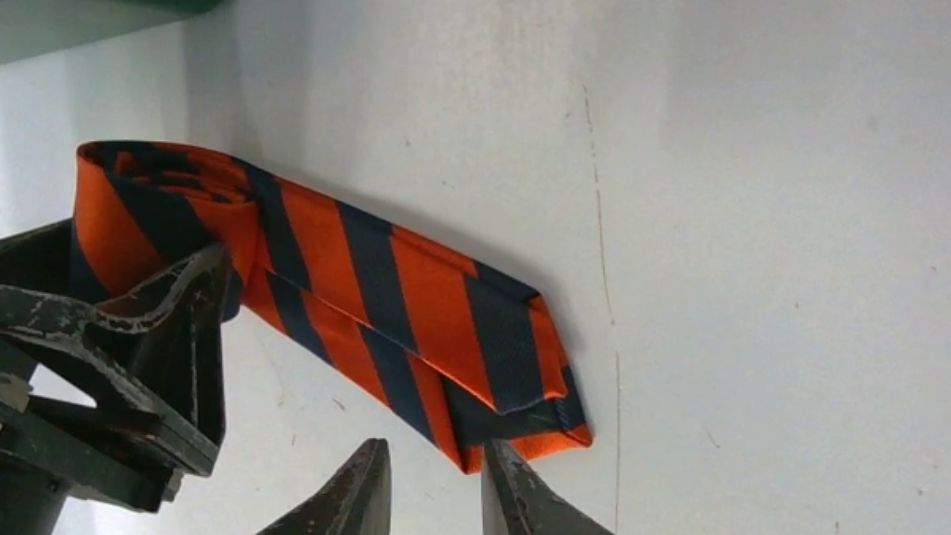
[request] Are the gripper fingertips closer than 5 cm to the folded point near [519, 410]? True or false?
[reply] false
